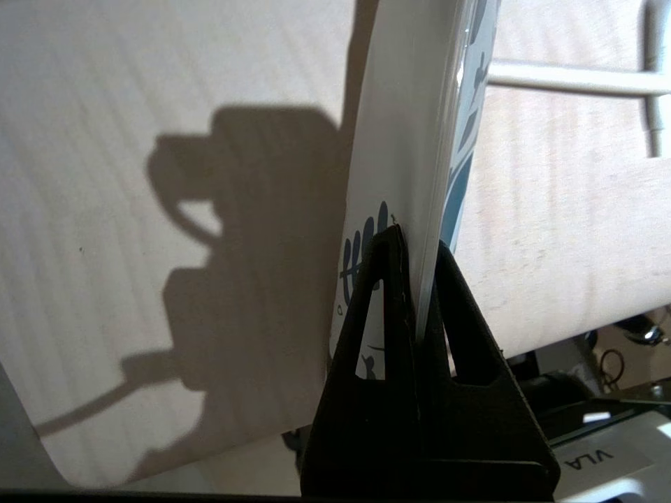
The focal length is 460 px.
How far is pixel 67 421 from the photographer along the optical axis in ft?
0.625

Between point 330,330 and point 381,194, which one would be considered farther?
point 330,330

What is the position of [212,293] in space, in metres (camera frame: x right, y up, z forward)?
(-0.047, -0.016, 0.182)

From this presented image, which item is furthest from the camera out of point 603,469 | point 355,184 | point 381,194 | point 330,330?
point 603,469

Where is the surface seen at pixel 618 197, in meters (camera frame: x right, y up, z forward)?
(0.122, 0.023, 0.187)

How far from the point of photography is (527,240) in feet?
0.618

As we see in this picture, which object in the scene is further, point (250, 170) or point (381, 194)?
point (250, 170)

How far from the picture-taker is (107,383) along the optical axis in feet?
0.615

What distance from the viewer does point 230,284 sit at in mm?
181

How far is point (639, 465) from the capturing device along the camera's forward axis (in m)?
0.294

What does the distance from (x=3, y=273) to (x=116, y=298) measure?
0.039 meters

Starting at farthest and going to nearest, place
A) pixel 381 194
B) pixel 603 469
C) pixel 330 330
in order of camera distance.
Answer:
pixel 603 469 → pixel 330 330 → pixel 381 194

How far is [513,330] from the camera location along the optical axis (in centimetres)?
19.9

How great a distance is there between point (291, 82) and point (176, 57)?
0.131ft

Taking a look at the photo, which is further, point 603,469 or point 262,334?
point 603,469

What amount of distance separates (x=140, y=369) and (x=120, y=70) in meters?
0.112

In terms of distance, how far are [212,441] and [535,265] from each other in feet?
0.523

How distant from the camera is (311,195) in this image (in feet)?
0.576

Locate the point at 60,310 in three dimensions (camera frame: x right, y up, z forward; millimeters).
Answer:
(-103, -22, 179)

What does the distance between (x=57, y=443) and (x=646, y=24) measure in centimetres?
29.4

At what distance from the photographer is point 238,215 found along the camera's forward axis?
6.90 inches

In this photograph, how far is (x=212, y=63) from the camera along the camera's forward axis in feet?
0.536
